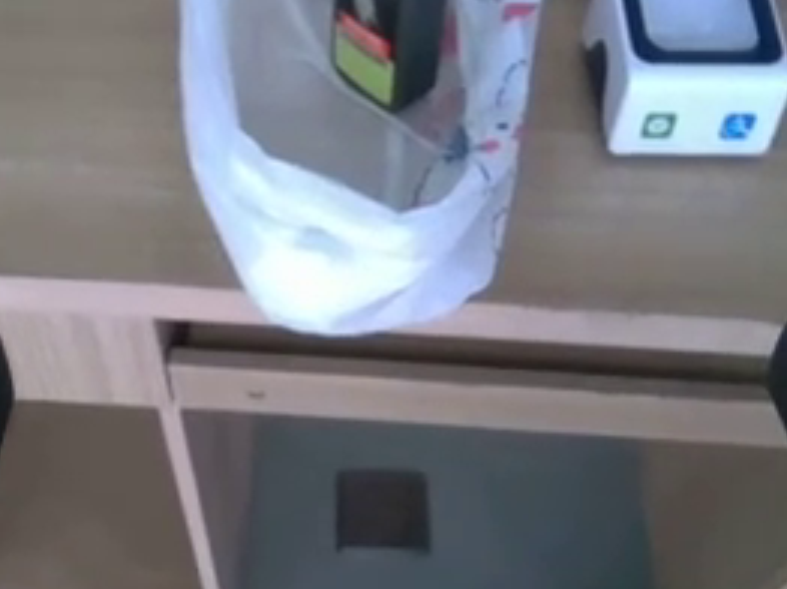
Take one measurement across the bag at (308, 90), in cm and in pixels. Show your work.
Actual span ≈ 16.8 cm
Opposite edges: (184, 90), (527, 90)
Span in pixels = 527 - 184 = 343 px
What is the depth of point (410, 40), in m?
0.530
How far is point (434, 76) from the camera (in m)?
0.565
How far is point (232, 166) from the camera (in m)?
0.433
